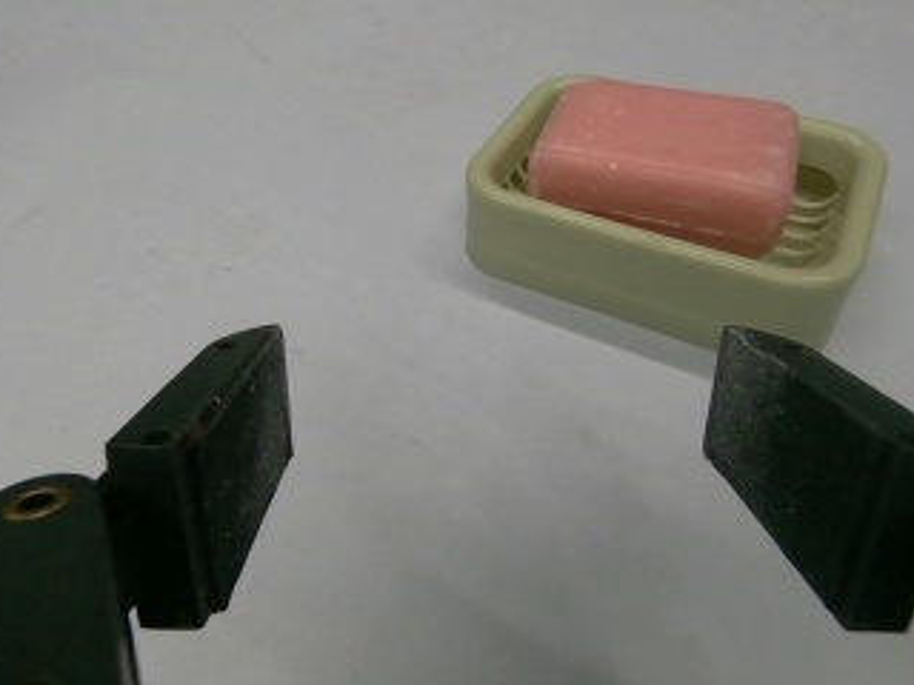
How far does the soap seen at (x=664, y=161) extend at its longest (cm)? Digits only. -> 7.5
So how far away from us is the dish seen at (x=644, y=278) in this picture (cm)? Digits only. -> 18.6
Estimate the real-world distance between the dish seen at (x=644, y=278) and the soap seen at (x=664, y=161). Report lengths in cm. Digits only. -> 3.4
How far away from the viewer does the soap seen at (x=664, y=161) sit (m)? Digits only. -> 0.181
